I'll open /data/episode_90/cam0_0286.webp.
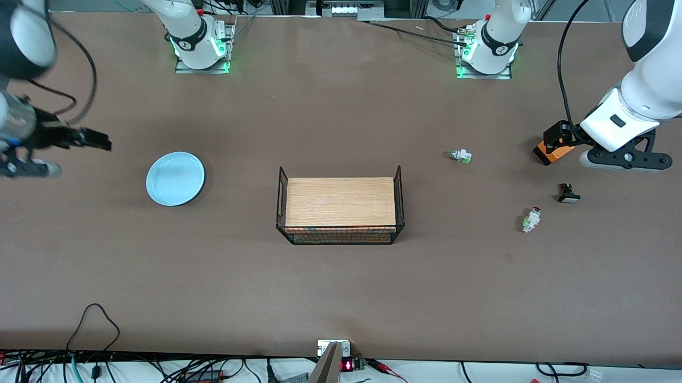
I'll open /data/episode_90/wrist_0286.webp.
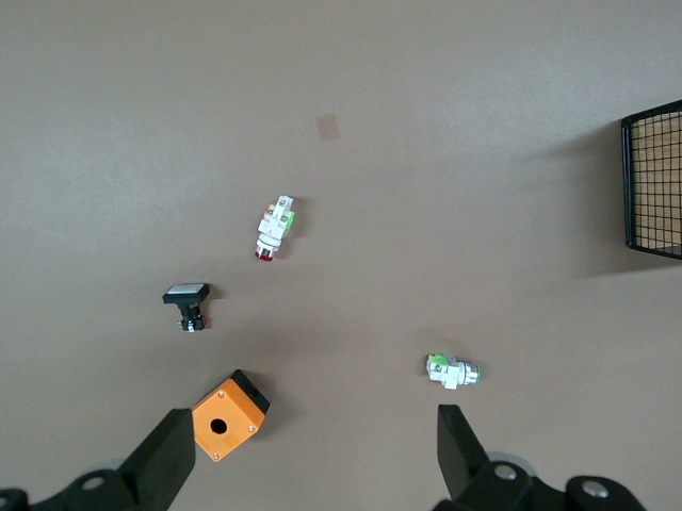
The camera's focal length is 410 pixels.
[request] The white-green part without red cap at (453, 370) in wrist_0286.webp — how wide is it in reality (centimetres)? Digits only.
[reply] 3.6
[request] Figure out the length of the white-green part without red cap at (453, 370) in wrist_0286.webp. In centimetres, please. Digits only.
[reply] 6.9
